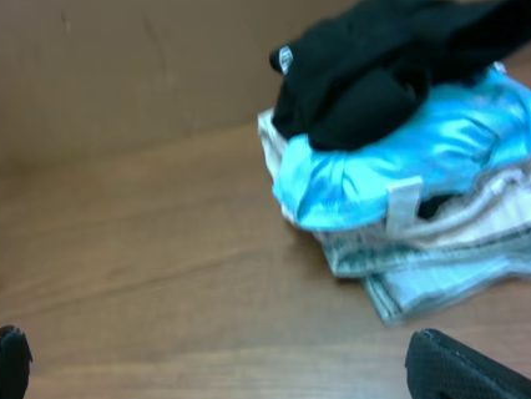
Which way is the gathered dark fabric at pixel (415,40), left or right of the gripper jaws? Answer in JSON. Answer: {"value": "right"}
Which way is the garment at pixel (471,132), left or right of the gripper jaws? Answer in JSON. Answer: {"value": "right"}
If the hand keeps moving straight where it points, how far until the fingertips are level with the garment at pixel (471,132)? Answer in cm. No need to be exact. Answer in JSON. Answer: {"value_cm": 24}
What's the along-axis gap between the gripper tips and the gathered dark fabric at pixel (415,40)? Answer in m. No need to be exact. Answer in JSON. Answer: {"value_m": 0.25}
